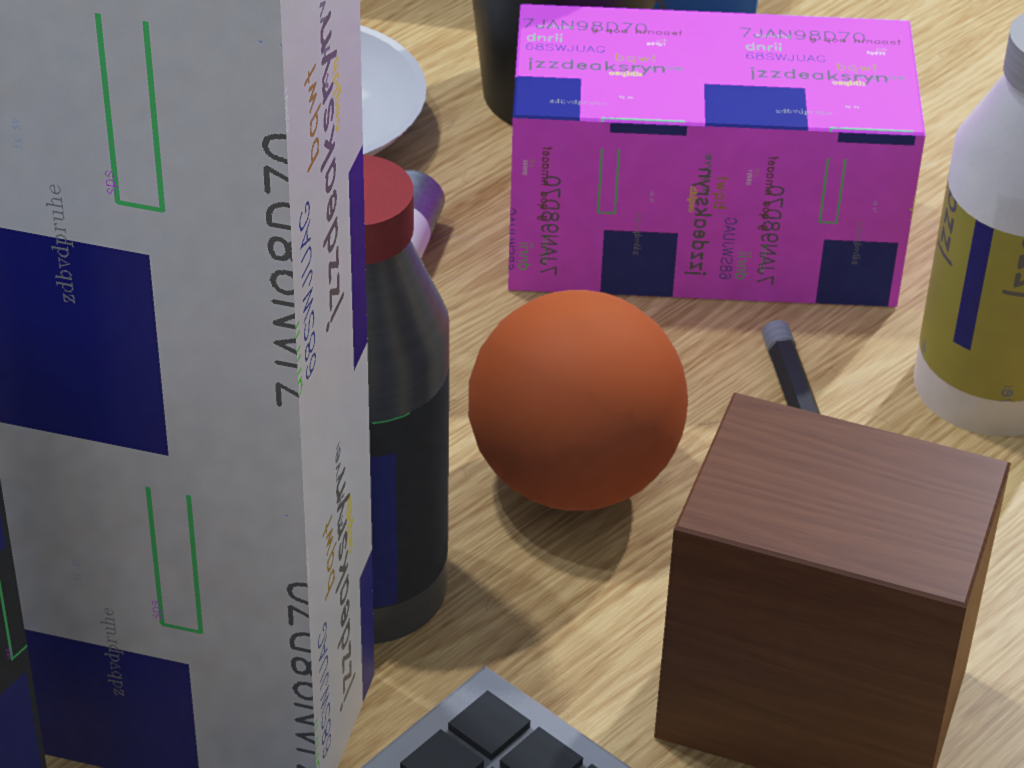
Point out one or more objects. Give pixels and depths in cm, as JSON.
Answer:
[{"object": "box", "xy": [713, 155], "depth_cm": 80.3}]

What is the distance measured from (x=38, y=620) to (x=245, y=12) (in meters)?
0.213

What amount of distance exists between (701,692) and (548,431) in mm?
92

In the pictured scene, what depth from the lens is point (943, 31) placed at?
0.966 meters

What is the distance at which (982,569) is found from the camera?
660 mm

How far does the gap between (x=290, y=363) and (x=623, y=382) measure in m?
0.178

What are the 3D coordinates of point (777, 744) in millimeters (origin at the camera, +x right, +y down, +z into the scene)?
(73, 99, 685)

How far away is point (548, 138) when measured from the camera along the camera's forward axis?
80.1cm

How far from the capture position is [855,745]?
2.211 feet

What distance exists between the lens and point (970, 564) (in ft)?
2.089

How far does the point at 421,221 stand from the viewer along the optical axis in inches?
33.24

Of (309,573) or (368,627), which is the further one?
(368,627)

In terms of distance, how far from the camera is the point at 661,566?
29.58 inches

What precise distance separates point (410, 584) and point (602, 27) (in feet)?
0.725

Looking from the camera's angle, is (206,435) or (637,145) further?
(637,145)

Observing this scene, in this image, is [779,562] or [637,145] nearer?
[779,562]

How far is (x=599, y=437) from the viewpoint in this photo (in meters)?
0.725

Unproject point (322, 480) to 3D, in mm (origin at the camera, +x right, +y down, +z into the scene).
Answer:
(-46, 24, 612)
